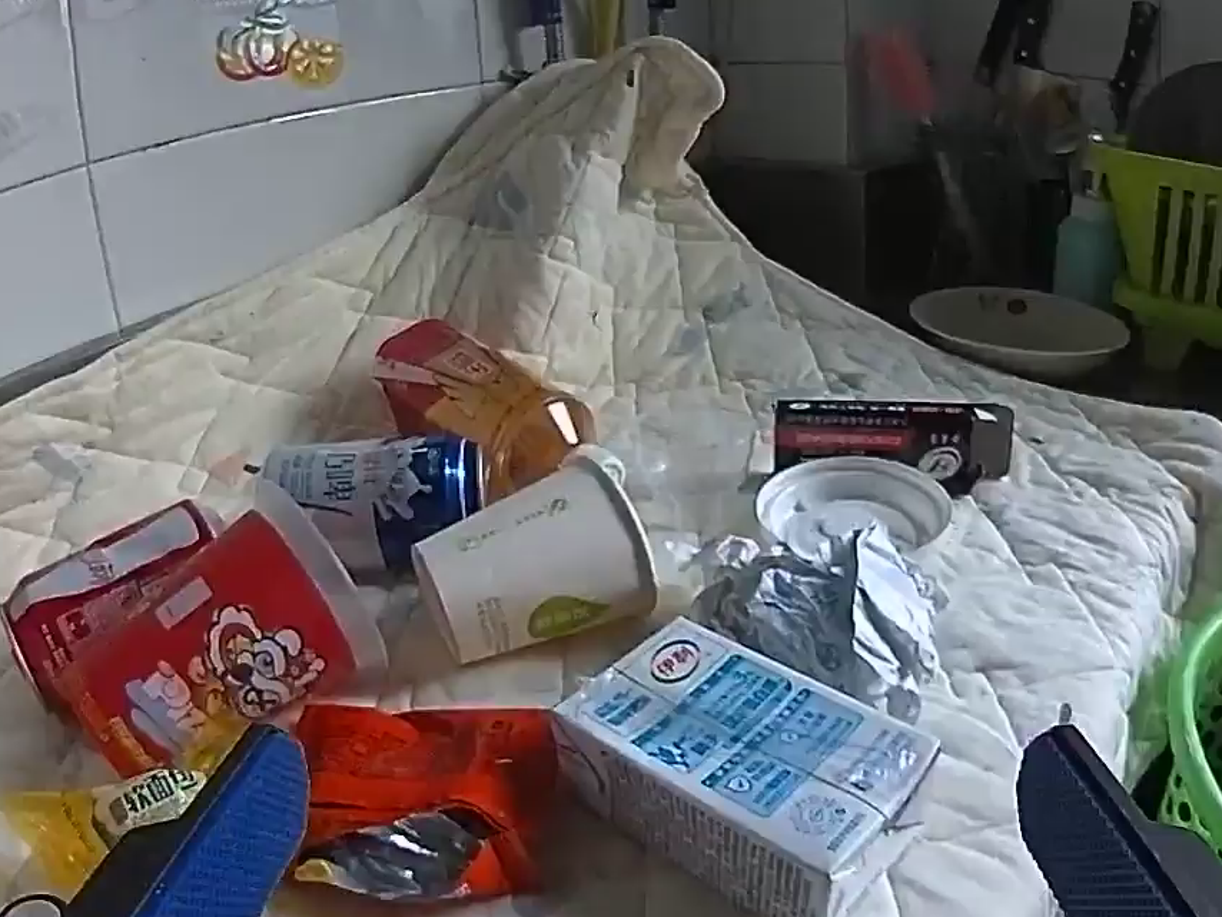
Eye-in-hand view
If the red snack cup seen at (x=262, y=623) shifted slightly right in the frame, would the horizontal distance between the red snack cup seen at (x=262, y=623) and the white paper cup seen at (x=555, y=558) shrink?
Yes.
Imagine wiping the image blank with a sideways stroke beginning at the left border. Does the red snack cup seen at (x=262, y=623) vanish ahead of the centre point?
Yes.
